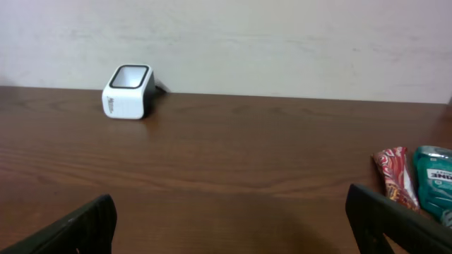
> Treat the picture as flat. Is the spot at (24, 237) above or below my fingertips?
below
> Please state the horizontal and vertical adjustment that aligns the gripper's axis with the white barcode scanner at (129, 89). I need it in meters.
left: 0.196 meters, then down: 0.055 meters
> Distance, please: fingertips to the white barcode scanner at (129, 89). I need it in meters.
about 0.435 meters
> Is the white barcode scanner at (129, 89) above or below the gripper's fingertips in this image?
above
